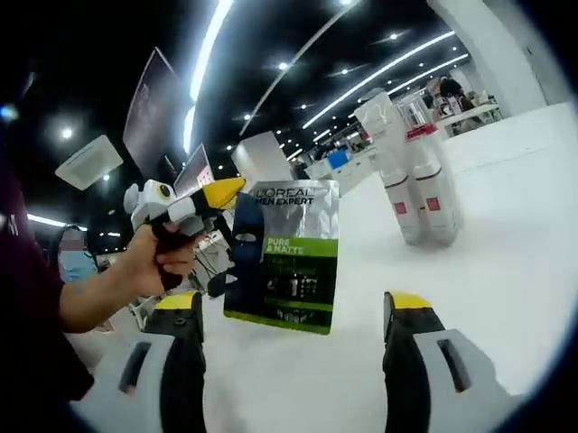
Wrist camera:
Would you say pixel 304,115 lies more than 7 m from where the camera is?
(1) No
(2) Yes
1
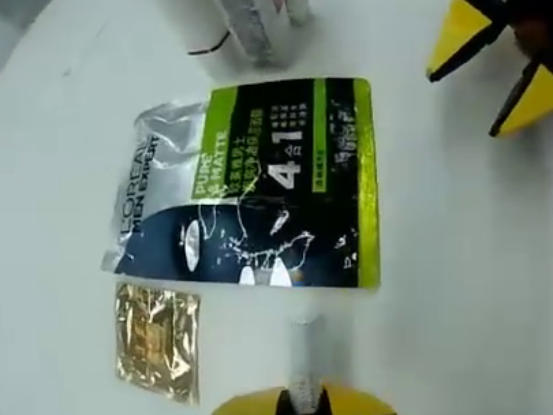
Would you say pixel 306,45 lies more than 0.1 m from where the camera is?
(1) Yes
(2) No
1
